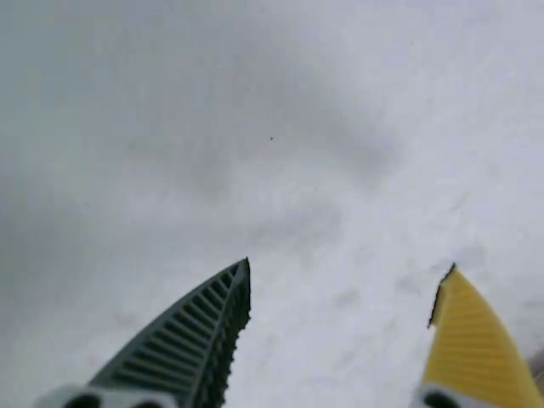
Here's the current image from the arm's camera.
What is the true 3D distance from the table at pixel [255, 127] to point [428, 163]?
Answer:
about 2.7 inches
how far away is point [297, 76] from point [315, 138]
Answer:
about 0.9 inches
The table at pixel [255, 127] is how far from the camera?
Answer:
about 5.6 inches
Next, the distance between point [535, 229] and point [310, 195].
Answer:
about 3.8 inches
In this photo, does point [317, 330] lie less than 2 inches from the point the shot was taken from? Answer yes or no.
Answer:
no
Estimate how far from the lens point [297, 76] is.
Answer:
about 5.6 inches
For this image, determine the depth of point [310, 195].
Answer:
about 5.8 inches
